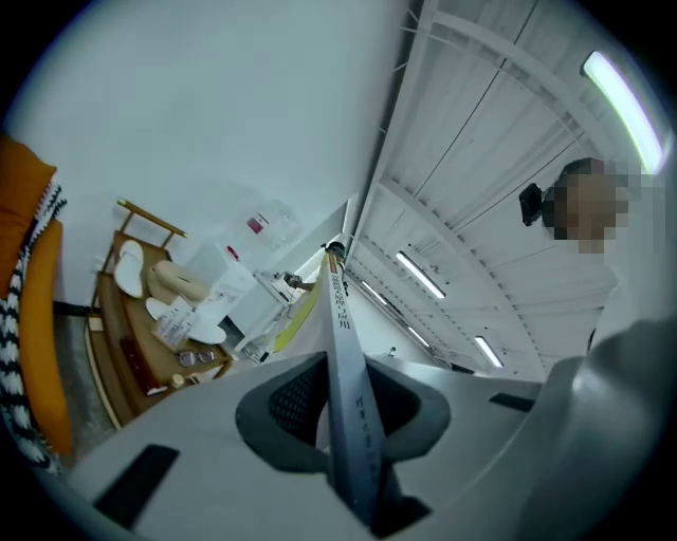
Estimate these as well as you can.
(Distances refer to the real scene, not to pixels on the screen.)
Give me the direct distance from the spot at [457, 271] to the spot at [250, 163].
approximately 10.1 feet
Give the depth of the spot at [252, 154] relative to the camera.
approximately 2.3 feet
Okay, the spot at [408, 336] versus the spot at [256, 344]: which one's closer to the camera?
the spot at [256, 344]
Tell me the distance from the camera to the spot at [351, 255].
approximately 17.8 feet
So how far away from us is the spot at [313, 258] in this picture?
approximately 11.8 feet
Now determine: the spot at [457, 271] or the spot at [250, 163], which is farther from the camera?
the spot at [457, 271]
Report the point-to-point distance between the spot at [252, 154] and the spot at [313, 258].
approximately 9.6 feet
